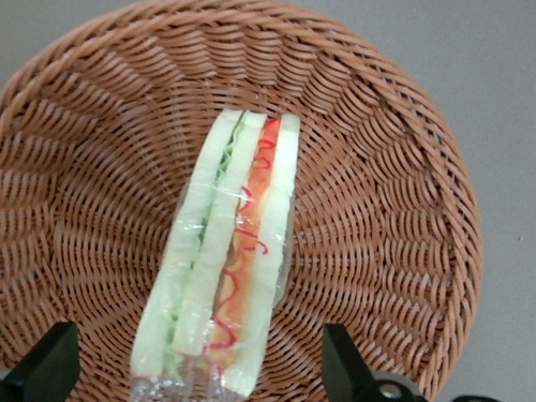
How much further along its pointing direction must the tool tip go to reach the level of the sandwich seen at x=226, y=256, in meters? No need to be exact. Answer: About 0.02 m.
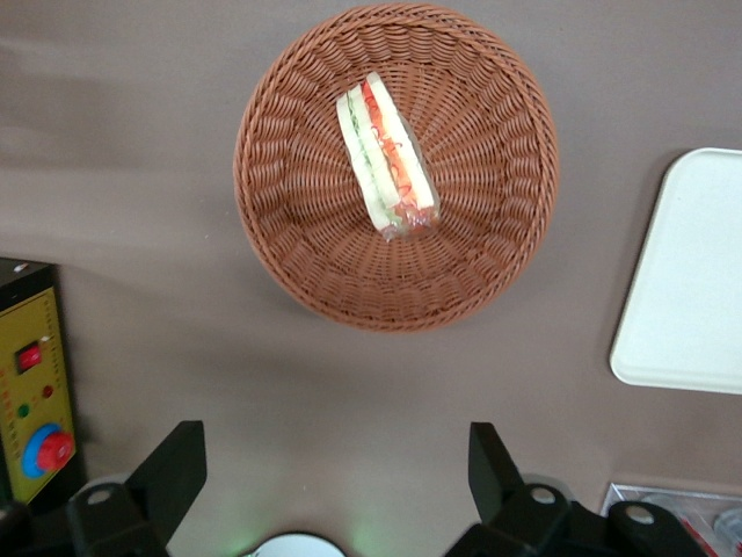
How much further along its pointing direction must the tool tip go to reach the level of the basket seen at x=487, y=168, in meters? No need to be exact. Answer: About 0.30 m.
